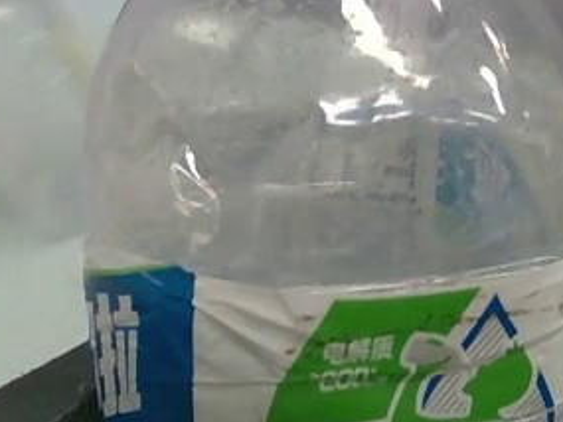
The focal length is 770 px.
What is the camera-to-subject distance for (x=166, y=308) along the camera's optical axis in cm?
8.2

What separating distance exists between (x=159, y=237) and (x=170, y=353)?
0.041ft

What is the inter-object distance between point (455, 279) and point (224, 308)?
0.025 m

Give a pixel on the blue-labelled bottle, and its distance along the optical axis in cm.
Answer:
(356, 223), 8.2 cm

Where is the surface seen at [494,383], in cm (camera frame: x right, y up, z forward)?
(2.5, -2.0, 8.7)

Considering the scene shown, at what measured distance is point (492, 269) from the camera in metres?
0.084

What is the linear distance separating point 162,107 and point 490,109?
0.037 meters

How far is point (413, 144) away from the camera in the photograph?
8.2 centimetres

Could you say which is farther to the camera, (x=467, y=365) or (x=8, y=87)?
(x=8, y=87)

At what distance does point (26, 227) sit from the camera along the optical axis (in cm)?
62.9

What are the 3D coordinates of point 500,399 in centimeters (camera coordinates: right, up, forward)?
(2.6, -2.2, 8.8)

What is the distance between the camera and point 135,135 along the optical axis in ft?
0.293

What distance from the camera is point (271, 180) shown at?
82 millimetres

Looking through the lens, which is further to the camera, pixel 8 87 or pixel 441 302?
pixel 8 87

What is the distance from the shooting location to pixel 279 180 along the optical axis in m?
0.082

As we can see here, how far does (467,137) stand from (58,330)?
1.726 ft

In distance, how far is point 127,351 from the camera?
86 millimetres
